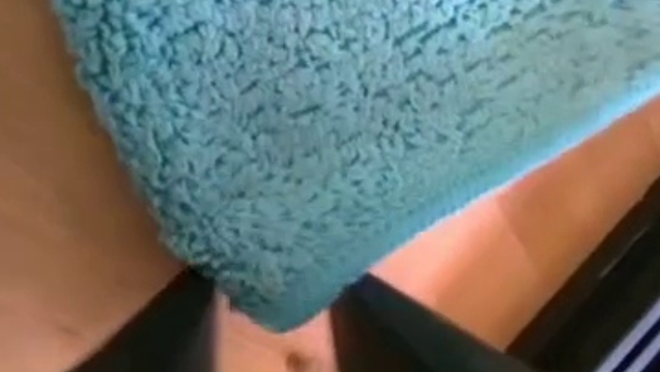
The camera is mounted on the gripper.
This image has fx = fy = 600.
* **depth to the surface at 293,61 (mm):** 96
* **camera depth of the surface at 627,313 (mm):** 166
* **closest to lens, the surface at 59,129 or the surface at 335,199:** surface at 59,129
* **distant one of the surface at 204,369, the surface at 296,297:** surface at 296,297
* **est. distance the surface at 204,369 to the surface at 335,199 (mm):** 39
